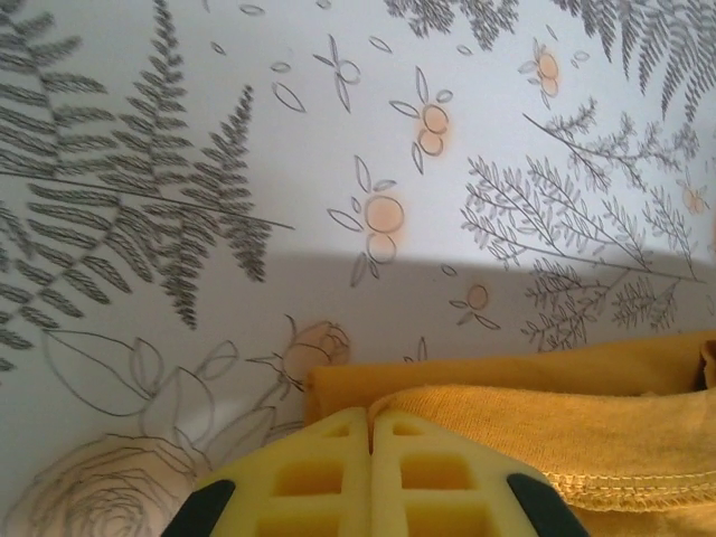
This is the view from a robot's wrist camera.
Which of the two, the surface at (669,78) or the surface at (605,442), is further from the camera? The surface at (669,78)
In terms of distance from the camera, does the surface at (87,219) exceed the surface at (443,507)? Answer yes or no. Yes
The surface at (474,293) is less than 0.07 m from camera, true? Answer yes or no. No
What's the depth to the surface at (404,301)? Approx. 0.129 m
